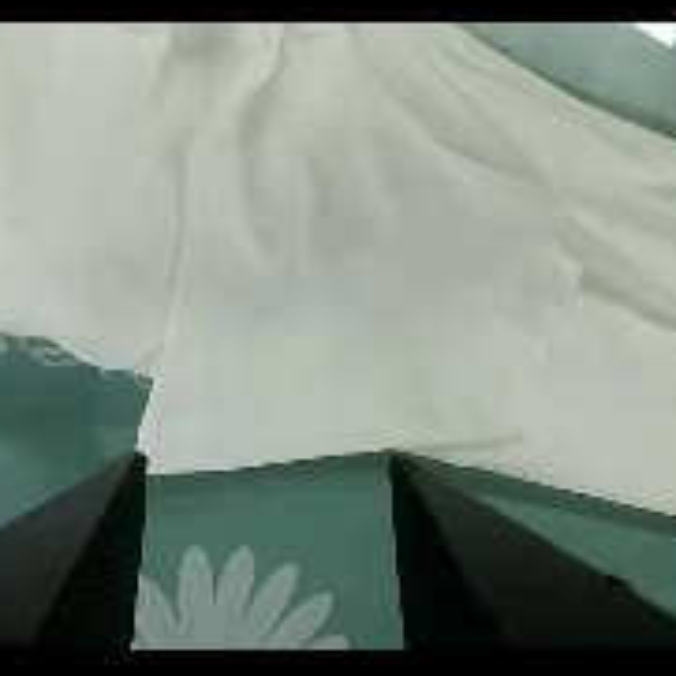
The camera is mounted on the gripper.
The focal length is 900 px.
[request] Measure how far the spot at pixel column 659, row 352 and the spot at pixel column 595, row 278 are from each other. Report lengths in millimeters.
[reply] I'd say 55 millimeters.
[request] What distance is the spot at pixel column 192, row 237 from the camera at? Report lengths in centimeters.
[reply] Roughly 30.8 centimeters from the viewpoint.
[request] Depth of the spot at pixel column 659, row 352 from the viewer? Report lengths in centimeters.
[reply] That's 43.2 centimeters.
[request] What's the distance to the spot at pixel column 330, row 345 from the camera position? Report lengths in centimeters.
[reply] Somewhere near 34.0 centimeters.
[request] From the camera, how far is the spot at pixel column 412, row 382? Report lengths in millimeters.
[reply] Estimated at 361 millimeters.
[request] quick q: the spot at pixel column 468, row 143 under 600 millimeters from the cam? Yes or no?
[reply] yes
